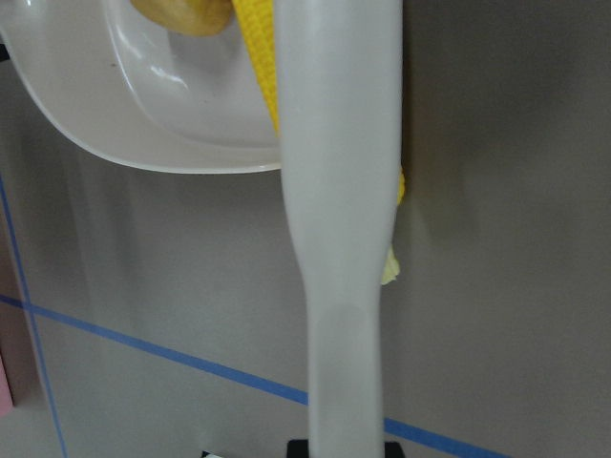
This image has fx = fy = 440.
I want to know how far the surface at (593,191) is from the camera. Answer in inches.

7.0

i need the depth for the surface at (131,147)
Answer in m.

0.260

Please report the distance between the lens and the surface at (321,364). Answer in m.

0.113

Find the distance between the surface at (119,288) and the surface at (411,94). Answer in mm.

303

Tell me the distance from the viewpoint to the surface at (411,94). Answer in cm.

21.0

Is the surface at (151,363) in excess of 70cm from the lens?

no

